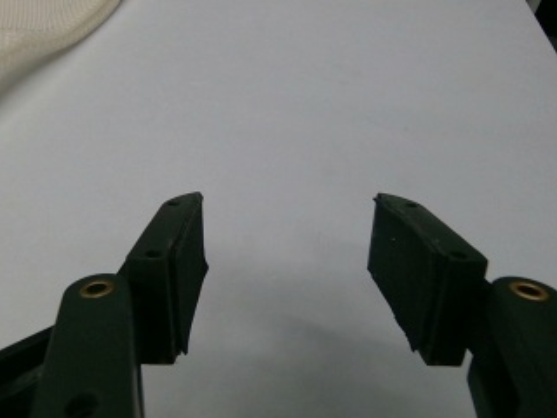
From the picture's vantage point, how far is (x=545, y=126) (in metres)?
0.207

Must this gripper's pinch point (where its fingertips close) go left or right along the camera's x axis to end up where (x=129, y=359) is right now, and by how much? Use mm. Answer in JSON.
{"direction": "left", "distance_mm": 23}

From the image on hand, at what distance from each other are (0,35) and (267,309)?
0.874 ft

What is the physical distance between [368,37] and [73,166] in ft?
0.695

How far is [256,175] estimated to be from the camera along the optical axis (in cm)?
18.0

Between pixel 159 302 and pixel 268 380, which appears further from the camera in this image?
pixel 268 380

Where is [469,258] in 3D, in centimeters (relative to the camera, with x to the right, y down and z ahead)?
(3.5, 0.9, 7.2)

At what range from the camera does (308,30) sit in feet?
0.908

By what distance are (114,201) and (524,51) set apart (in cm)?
27.4

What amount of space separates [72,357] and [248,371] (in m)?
0.078

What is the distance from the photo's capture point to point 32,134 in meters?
0.197

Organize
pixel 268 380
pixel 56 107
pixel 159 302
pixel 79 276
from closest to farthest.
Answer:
pixel 159 302 < pixel 268 380 < pixel 79 276 < pixel 56 107

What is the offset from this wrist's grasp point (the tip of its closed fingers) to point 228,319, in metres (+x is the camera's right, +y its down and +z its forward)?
(-0.019, 0.030, 0.020)

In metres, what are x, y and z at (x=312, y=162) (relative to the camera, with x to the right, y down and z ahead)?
(0.016, -0.022, 0.186)

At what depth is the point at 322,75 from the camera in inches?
9.34

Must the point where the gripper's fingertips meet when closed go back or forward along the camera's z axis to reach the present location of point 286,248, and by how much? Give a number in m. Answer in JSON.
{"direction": "forward", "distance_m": 0.040}

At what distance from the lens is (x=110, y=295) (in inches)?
2.57

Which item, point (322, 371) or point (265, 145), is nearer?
point (322, 371)

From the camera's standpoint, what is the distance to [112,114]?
0.210 metres

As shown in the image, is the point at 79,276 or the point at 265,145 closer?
the point at 79,276

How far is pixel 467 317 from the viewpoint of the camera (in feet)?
0.245

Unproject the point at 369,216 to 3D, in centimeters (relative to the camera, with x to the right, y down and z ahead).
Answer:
(3.9, 0.3, 16.4)

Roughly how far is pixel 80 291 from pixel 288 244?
0.096 meters

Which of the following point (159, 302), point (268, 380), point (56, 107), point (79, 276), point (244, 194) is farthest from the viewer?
point (56, 107)

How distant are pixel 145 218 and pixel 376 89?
15.3 cm

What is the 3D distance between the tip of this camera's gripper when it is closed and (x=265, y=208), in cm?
5.5

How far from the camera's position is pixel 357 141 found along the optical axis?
0.644ft
